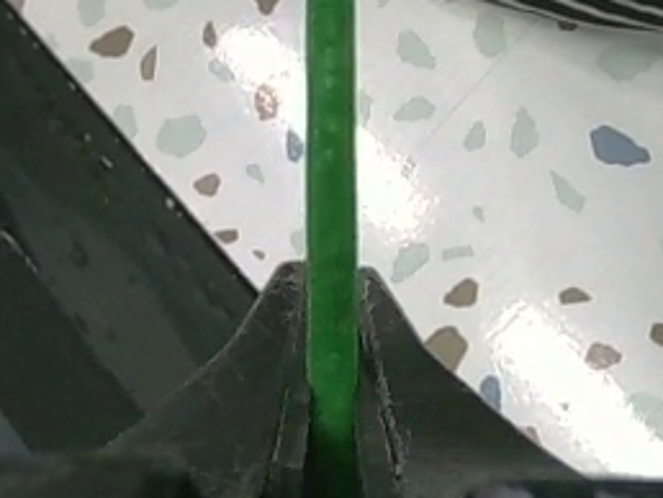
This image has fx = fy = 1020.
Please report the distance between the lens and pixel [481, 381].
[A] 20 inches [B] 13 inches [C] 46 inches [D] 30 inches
[B]
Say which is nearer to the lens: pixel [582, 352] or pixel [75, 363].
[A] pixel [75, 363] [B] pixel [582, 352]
[B]
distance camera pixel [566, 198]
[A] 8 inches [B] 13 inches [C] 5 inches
[B]
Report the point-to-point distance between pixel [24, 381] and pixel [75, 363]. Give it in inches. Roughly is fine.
1 inch
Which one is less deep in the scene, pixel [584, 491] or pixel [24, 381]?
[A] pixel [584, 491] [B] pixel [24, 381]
[A]
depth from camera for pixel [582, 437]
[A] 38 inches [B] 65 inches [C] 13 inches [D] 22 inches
[C]
